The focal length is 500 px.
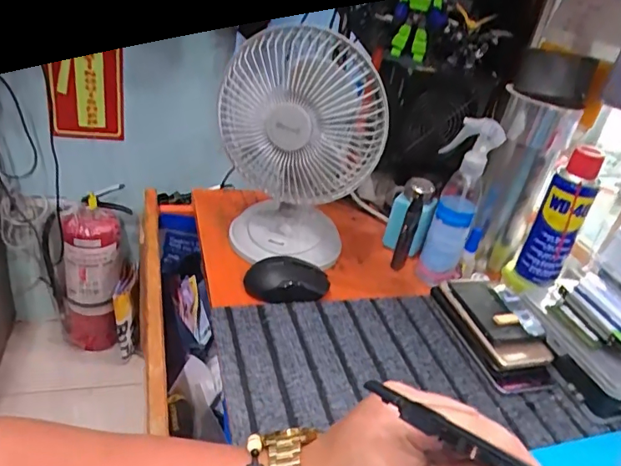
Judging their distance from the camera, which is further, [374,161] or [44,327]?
[44,327]

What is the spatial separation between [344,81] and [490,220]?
0.938 ft

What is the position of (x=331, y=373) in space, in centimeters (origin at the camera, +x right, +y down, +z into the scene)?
(2.2, 14.3, 51.2)

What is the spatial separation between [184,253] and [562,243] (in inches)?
21.92

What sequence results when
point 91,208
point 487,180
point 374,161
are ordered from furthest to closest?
point 91,208 → point 487,180 → point 374,161

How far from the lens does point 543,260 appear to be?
62.0 cm

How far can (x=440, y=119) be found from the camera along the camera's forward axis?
0.746 m

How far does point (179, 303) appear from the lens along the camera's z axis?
30.22 inches

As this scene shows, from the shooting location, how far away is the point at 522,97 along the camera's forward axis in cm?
61.1

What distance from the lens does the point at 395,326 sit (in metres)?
0.591

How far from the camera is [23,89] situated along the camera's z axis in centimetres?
134.5

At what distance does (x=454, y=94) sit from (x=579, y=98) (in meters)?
0.182

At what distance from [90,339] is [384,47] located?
129.1cm

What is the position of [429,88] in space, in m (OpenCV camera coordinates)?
(0.170, -0.207, 0.722)

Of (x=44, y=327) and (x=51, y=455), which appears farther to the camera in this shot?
(x=44, y=327)

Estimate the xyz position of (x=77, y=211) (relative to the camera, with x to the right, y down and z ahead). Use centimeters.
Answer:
(-65.2, -5.9, 140.9)

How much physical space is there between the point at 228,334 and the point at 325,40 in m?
0.343

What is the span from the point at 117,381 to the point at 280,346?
1219 millimetres

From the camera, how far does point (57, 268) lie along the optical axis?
1.420 metres

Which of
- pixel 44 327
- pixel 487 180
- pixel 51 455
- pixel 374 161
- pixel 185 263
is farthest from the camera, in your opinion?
pixel 44 327

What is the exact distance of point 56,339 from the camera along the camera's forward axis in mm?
1637

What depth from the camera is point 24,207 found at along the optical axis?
4.978 ft

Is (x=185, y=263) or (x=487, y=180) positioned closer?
(x=487, y=180)
